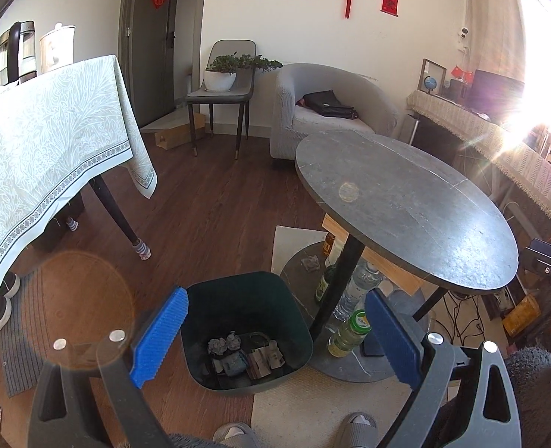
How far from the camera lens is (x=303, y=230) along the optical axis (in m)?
0.992

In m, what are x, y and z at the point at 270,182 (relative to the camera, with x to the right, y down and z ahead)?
(-0.027, -0.232, 1.270)

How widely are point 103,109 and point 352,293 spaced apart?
713 mm

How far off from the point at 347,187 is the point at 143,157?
0.540 metres

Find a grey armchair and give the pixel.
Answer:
(295, 136)

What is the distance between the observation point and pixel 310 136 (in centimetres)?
43.7

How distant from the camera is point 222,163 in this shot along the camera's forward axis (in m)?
1.396

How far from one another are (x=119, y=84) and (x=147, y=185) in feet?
1.000

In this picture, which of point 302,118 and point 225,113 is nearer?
point 302,118

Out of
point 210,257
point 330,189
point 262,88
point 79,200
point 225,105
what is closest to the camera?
point 330,189

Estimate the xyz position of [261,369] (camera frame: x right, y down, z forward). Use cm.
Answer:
(-3.6, 38.2, 51.5)

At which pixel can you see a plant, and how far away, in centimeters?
(230, 63), 109.4 centimeters

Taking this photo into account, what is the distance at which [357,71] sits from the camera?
136.9 cm

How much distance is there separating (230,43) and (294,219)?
1.396 meters

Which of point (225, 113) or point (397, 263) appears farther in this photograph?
point (225, 113)

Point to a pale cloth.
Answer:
(45, 156)

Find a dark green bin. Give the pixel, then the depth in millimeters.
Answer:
(247, 302), 522 millimeters

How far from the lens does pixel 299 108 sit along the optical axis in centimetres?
131.8

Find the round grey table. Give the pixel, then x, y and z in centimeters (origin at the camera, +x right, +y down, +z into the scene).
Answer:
(407, 209), at (17.9, -2.0, 27.5)

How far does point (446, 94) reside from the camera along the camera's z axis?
1.236m

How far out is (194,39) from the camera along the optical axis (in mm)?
1278

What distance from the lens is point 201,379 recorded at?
0.351 metres
